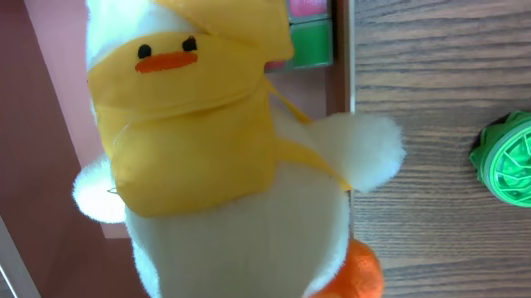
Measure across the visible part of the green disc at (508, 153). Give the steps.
Real size ≈ 5.0 cm
Opposite edges: (508, 114), (508, 203)
Size in the image = 203 - 114 = 89 px
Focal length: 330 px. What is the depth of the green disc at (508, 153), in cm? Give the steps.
Depth = focal length × real size / size in the image = 330 × 5.0 / 89 = 18.5 cm
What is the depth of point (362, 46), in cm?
18.4
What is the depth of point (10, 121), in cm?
19.1
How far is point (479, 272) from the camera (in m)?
0.229
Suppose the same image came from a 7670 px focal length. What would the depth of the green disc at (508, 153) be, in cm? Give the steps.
Depth = focal length × real size / size in the image = 7670 × 5.0 / 89 = 430.9 cm
